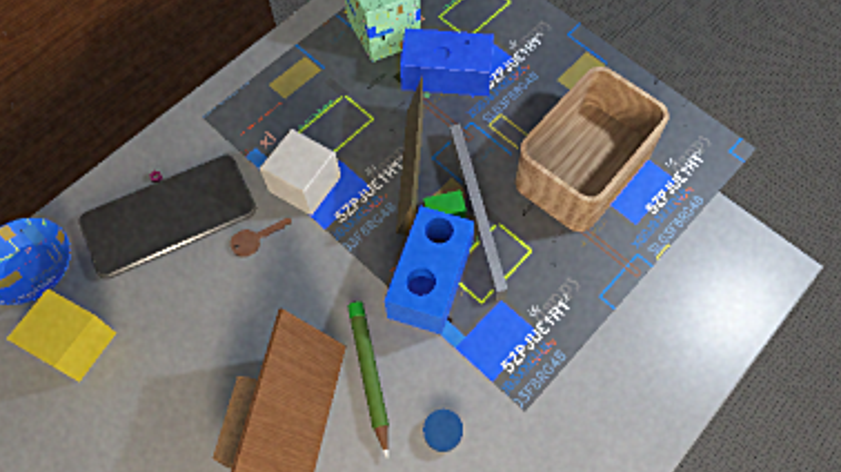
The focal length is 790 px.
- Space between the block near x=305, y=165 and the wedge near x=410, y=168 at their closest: 0.06 m
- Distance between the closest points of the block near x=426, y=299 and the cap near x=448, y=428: 0.07 m
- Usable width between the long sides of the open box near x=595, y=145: 0.08 m
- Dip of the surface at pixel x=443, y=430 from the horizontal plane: 0 degrees
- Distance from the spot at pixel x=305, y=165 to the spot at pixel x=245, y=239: 0.09 m
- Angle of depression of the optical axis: 66 degrees
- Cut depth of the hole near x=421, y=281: 0.02 m
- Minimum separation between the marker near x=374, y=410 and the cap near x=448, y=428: 0.03 m
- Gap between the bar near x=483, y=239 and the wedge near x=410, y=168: 0.03 m
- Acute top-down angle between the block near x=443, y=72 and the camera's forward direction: 81 degrees
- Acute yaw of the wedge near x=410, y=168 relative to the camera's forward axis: 7 degrees
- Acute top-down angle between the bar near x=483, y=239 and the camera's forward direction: 9 degrees
